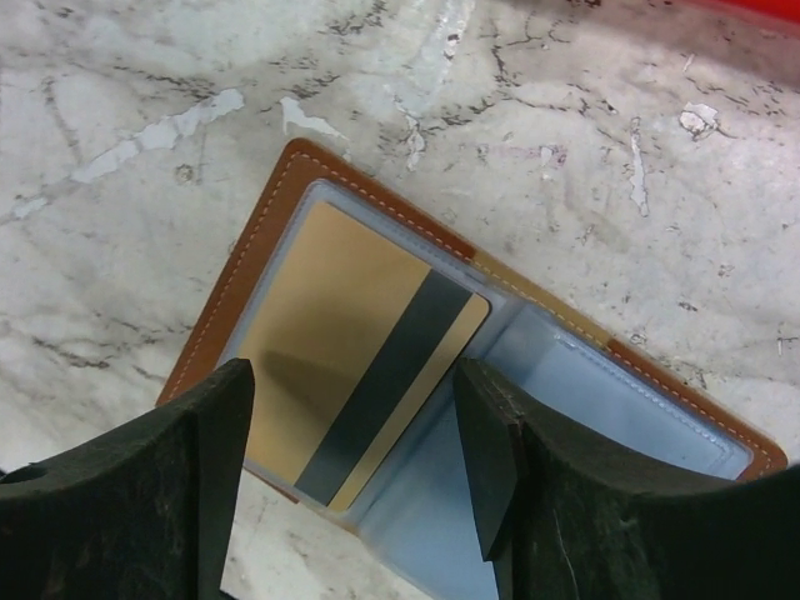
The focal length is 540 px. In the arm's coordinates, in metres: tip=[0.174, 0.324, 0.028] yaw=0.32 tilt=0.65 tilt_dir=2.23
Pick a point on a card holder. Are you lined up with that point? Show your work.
Card holder: at (359, 296)
Going straight down, the gripper lands at: (360, 363)
Error right in the image ≈ 0.000 m
Error up in the image ≈ 0.020 m
Image right, in the arm's axes = (cos(yaw), sin(yaw)) = (cos(0.32), sin(0.32)) = (0.949, 0.315)
Image up, in the arm's axes = (-sin(yaw), cos(yaw)) = (-0.315, 0.949)
Move = error right × image right + error up × image up = 0.000 × (0.949, 0.315) + 0.020 × (-0.315, 0.949) = (-0.006, 0.019) m
Goal = tip + move = (0.174, 0.324) + (-0.006, 0.019) = (0.168, 0.343) m
Length of the move = √((-0.006)² + 0.019²) = 0.01992 m
Lined up (within 0.02 m)? 0.01992 < 0.02, so yes
